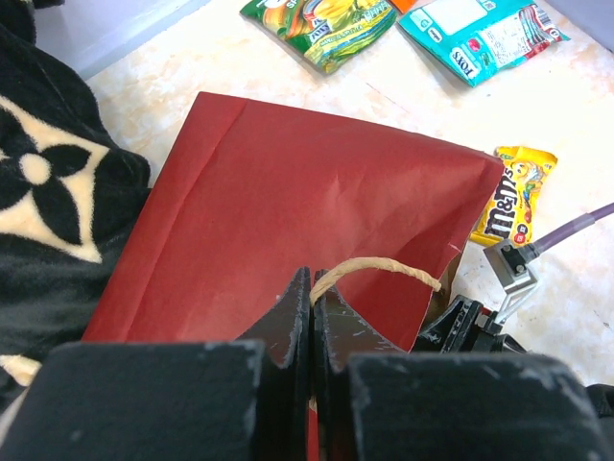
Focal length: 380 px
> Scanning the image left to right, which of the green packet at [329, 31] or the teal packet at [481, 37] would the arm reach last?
the teal packet
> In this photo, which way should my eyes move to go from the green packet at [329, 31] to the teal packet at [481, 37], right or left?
right
